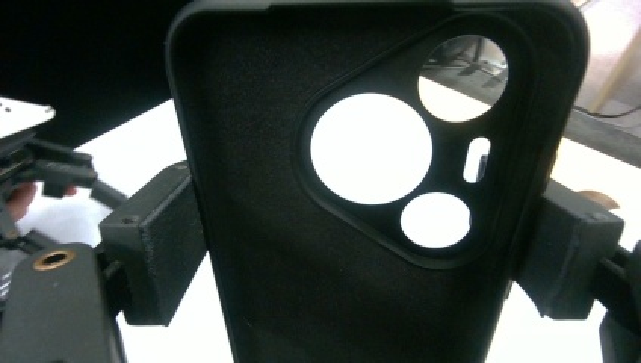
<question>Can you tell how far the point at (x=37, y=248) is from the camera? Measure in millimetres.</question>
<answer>265mm</answer>
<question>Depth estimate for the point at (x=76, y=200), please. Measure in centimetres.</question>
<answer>42.6cm</answer>
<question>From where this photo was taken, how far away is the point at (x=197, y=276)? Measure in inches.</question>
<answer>13.1in</answer>
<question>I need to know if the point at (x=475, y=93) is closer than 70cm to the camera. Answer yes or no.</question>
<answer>No</answer>
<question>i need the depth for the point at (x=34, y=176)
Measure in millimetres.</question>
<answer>296mm</answer>
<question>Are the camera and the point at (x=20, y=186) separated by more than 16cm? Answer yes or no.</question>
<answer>Yes</answer>
